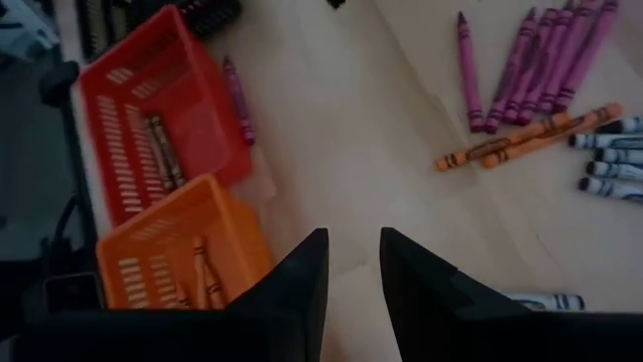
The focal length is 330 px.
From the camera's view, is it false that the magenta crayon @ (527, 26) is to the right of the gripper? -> no
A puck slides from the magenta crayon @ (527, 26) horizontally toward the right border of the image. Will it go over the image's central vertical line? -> no
